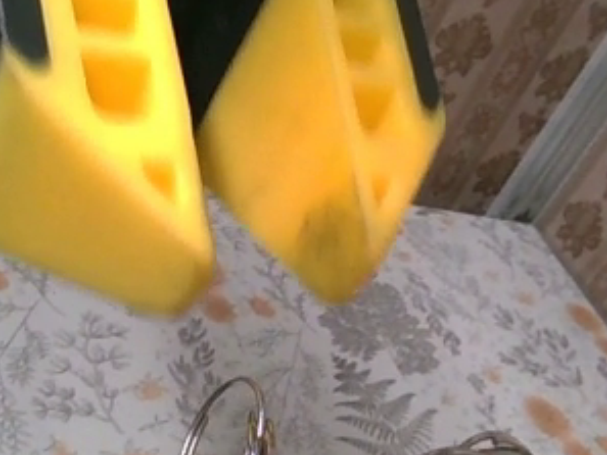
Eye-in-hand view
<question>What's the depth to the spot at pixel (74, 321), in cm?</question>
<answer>53.1 centimetres</answer>
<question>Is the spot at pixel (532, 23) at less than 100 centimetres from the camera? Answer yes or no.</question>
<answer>yes</answer>
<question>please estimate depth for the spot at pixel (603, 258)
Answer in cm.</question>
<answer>89.0 centimetres</answer>
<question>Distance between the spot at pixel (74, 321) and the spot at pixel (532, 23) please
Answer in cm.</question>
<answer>56.2 centimetres</answer>
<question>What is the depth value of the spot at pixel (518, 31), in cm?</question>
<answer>83.6 centimetres</answer>
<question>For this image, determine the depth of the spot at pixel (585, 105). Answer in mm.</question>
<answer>904 millimetres</answer>
